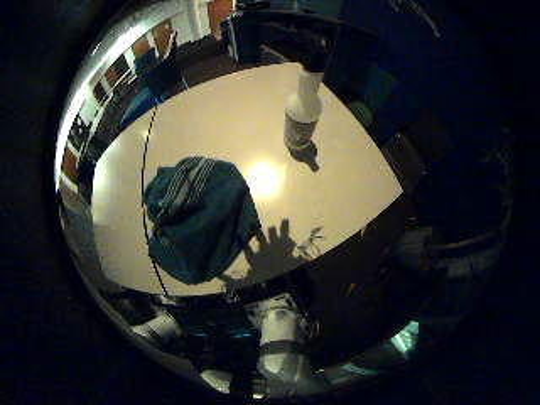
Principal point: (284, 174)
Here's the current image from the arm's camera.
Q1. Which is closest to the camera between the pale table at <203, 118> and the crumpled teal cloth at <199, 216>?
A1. the crumpled teal cloth

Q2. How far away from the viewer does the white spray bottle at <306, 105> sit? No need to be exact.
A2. 23 centimetres

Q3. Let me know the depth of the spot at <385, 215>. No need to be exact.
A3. 125 centimetres

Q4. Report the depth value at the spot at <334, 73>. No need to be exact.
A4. 92 centimetres

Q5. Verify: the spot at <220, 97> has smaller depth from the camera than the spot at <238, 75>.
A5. yes

